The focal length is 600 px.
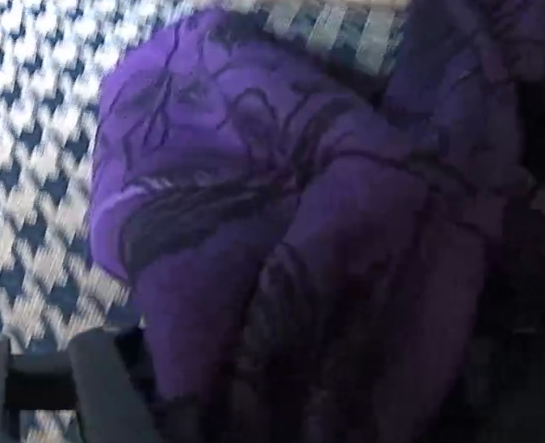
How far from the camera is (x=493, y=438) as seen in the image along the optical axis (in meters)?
0.067

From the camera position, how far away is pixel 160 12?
30.2cm

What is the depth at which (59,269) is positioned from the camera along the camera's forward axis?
0.218 m

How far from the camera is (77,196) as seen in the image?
236mm

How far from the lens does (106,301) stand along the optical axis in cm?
21.0

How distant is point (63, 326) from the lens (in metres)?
0.205
